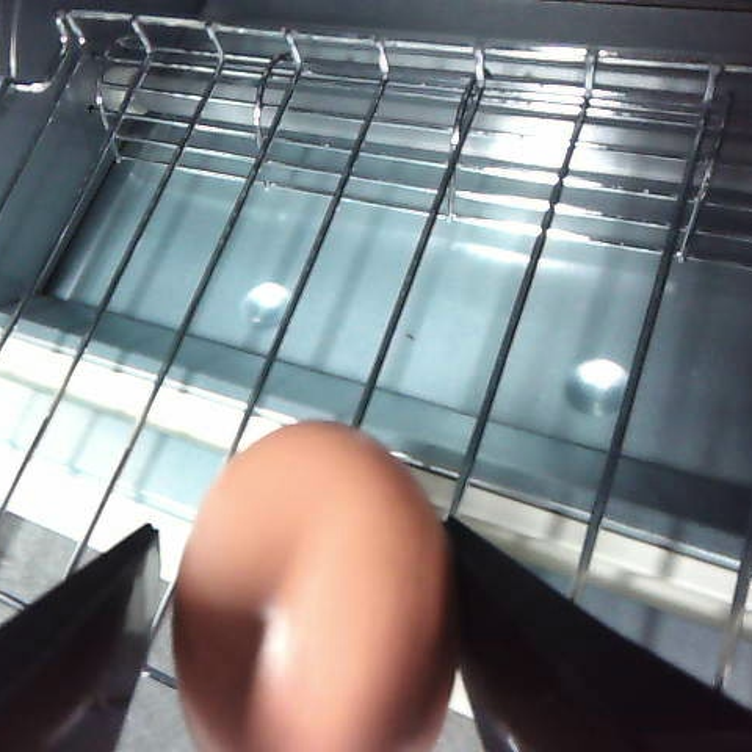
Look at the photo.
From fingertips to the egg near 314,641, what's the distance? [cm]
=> 2.8 cm.
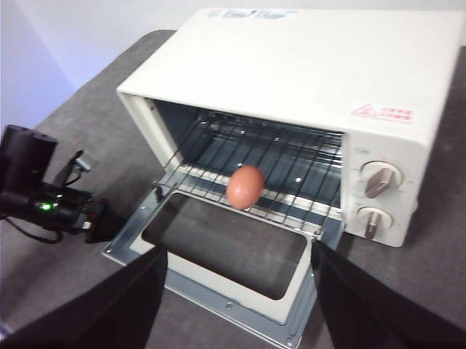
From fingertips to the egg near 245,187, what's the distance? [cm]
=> 28.6 cm.
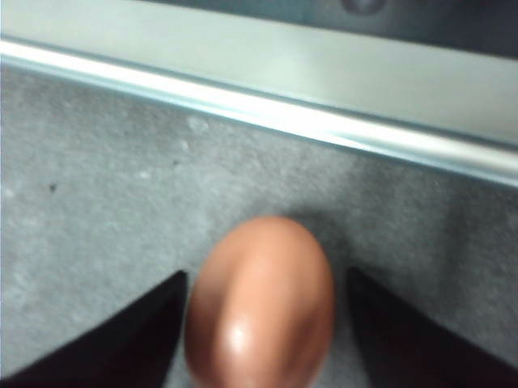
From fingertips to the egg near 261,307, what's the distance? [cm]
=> 3.4 cm.
